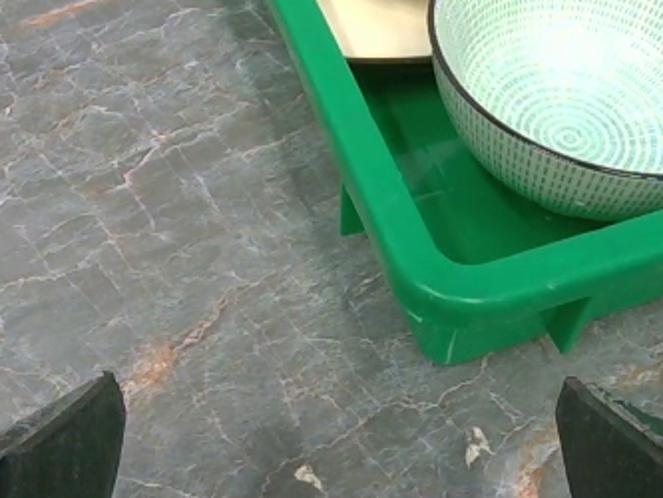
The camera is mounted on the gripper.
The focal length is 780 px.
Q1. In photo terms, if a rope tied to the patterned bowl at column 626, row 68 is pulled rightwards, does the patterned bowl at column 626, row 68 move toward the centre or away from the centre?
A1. away from the centre

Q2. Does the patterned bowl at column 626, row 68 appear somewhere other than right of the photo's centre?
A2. no

